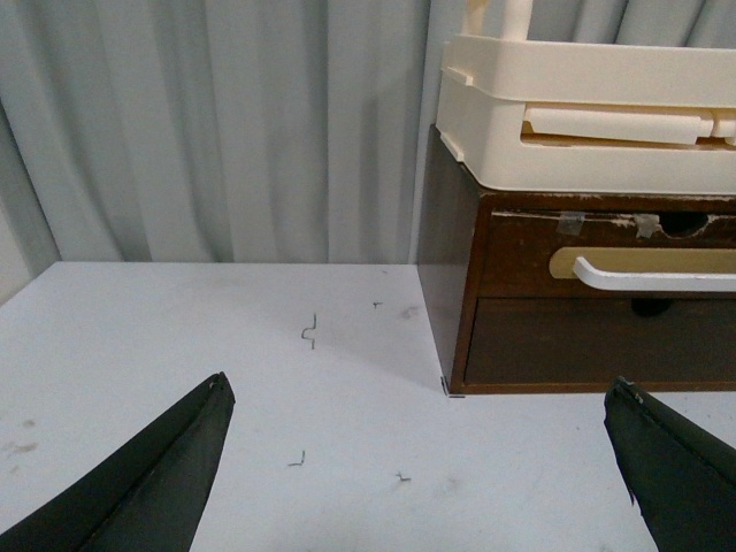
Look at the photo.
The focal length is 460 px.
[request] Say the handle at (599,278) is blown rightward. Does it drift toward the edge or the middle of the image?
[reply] the edge
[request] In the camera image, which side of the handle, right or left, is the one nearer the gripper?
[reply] left
